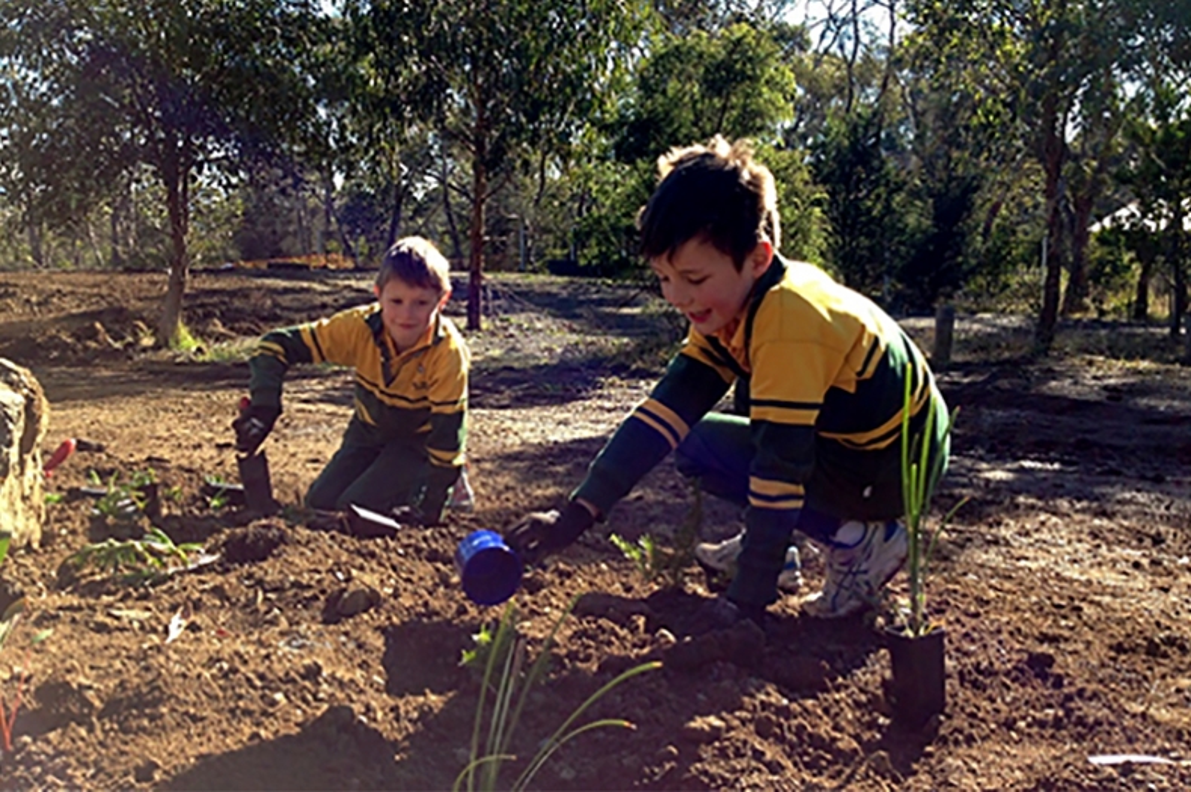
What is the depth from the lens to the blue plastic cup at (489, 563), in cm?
260.5
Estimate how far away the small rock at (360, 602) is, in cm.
313.9
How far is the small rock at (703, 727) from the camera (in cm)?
243.8
